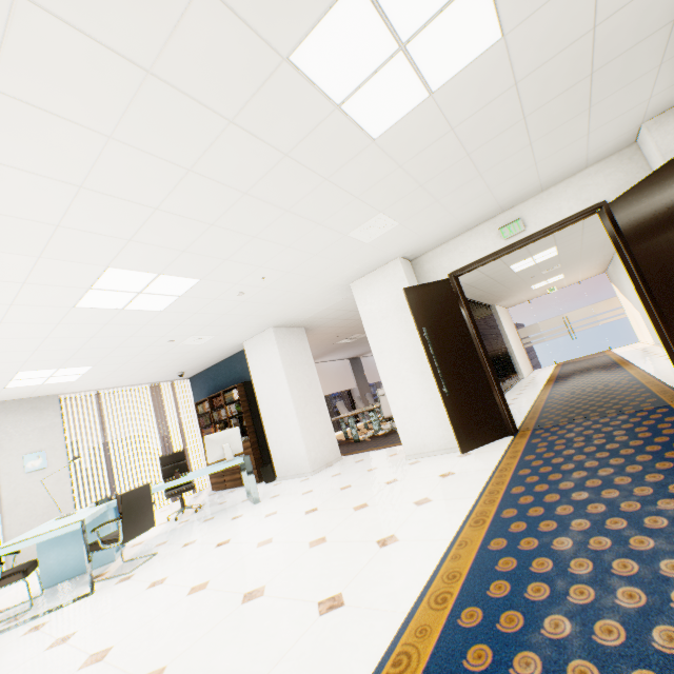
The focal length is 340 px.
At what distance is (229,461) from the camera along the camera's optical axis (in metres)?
5.54

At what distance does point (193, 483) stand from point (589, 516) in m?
6.21

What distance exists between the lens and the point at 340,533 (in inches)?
122

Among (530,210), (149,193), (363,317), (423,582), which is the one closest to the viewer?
(423,582)

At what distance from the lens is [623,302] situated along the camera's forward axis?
41.1 feet

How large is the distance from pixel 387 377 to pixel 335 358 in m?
9.34

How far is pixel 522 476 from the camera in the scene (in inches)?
122

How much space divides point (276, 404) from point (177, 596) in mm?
4133

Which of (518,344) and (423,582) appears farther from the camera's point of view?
(518,344)

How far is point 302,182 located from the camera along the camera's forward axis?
290 cm

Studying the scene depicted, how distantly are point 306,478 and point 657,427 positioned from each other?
16.4 feet

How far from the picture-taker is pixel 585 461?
3.00 metres

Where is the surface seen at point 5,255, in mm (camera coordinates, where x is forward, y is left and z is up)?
(2680, 2634, 649)

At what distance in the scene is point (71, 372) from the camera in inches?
233

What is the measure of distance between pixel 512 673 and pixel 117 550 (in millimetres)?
5762

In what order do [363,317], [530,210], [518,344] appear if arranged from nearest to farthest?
[530,210] → [363,317] → [518,344]

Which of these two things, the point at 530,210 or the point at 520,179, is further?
the point at 530,210

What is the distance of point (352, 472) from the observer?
555 centimetres

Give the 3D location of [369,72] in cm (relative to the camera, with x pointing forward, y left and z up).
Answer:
(208, -20, 164)

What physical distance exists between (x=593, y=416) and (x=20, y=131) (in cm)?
606

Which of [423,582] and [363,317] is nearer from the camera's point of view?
[423,582]

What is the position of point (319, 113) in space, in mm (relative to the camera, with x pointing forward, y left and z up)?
(2268, 117, 1506)

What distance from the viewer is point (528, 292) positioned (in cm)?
1275
